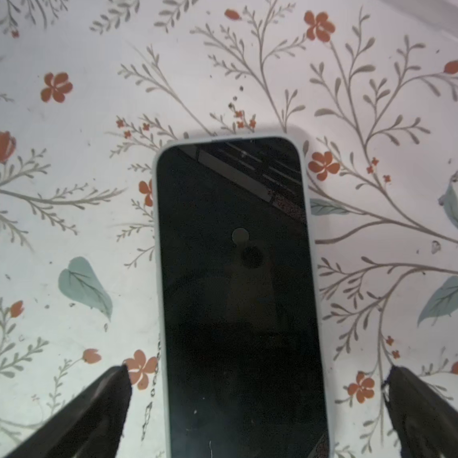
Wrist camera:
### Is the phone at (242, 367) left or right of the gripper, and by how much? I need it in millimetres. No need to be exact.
7 millimetres to the left

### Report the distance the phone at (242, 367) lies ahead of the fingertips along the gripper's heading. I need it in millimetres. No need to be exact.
24 millimetres

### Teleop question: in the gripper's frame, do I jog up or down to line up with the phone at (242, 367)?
down

